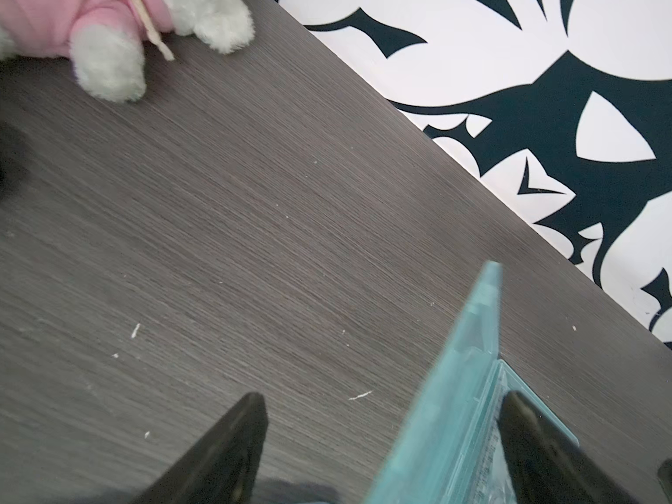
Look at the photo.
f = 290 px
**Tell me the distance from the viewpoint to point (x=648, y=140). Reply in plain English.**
Point (x=648, y=140) is at a depth of 0.310 m.

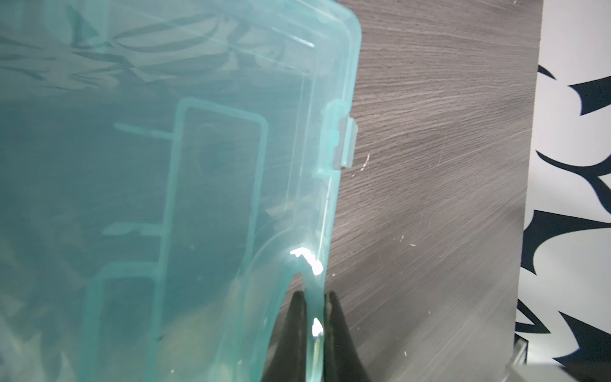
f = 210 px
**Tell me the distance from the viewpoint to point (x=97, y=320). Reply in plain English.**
Point (x=97, y=320) is at a depth of 0.079 m.

